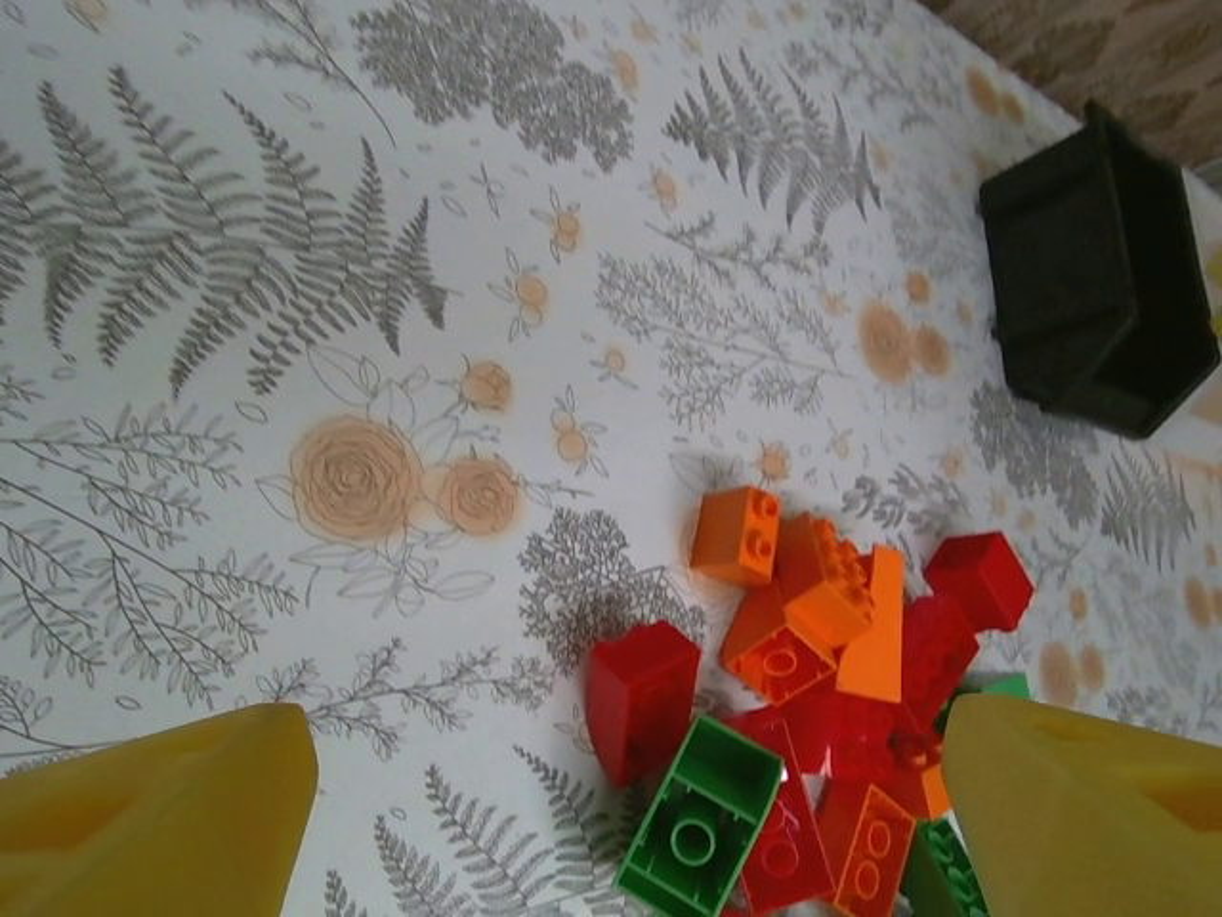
A grasp on the red lego located at 642,673 requires a jaw opening of about 4 cm.
The physical width of the orange brick located at 736,530 comes out to 3 cm.
Straight-line distance, the black container located at 1104,335 to the orange brick located at 736,530: 28 cm.
